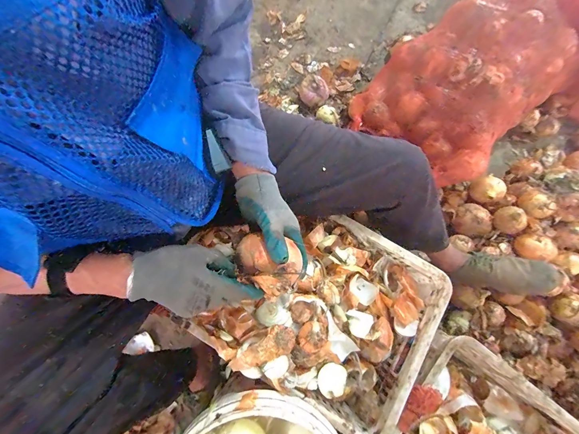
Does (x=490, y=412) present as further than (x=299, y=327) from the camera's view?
Yes

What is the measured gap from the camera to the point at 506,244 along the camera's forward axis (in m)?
0.754

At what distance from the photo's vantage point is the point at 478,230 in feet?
2.559

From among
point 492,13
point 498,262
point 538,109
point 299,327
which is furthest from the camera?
point 538,109

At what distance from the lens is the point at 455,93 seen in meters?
0.782

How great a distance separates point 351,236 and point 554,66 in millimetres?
779

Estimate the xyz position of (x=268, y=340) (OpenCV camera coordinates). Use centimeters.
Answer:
(-3.8, 22.5, 47.9)

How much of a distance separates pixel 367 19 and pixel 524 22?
1.811 feet

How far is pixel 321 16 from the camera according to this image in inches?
42.26

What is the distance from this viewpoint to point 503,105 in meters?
0.729

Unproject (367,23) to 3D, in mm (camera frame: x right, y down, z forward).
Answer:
(317, -785, 1070)

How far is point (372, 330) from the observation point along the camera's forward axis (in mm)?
538

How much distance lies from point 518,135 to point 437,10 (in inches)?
23.48

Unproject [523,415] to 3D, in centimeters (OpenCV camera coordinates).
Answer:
(50.4, 42.8, 56.7)

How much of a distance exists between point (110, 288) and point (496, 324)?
2.969 ft

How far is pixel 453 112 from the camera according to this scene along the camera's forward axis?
2.603 ft

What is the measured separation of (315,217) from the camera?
0.554 meters

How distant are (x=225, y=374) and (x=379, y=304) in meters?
0.451

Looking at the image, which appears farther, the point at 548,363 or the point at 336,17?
the point at 336,17

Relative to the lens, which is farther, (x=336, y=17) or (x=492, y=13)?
(x=336, y=17)

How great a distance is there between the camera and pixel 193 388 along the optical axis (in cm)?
66.7

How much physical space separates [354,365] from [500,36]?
3.108 feet

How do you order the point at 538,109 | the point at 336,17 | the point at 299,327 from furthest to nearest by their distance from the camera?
1. the point at 336,17
2. the point at 538,109
3. the point at 299,327
